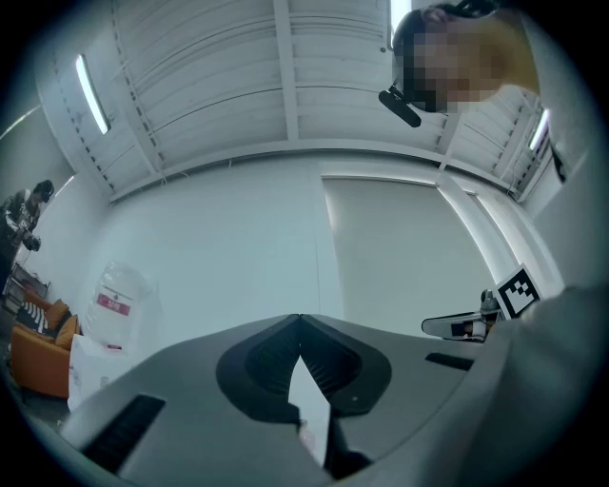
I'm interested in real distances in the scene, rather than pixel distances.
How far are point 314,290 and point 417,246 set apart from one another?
86.7 cm

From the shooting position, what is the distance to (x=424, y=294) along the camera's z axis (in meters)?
0.699

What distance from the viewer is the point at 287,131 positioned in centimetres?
118.7

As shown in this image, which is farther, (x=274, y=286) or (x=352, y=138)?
(x=352, y=138)

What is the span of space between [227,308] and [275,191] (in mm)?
854

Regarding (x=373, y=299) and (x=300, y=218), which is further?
(x=300, y=218)

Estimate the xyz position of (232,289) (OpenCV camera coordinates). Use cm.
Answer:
(-33.3, 21.5, 61.2)

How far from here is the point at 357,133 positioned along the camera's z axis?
1329mm

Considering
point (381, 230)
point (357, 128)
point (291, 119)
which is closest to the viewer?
point (381, 230)

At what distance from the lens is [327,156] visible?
1.426 meters

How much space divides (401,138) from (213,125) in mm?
2189

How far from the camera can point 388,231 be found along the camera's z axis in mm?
993

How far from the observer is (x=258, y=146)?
1278 mm

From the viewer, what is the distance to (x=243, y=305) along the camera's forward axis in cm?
56.6

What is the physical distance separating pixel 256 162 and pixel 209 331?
63.40 inches

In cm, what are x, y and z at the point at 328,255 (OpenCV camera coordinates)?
(12.1, 5.8, 69.8)

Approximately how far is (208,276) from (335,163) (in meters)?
1.453

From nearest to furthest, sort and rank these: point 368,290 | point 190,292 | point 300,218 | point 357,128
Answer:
point 190,292 < point 368,290 < point 300,218 < point 357,128

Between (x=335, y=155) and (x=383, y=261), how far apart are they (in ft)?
4.138

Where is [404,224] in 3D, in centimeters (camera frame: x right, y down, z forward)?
(82.4, -15.3, 102.9)

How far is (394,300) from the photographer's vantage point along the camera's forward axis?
2.300ft

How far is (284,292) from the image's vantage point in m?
0.597

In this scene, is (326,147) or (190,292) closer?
(190,292)
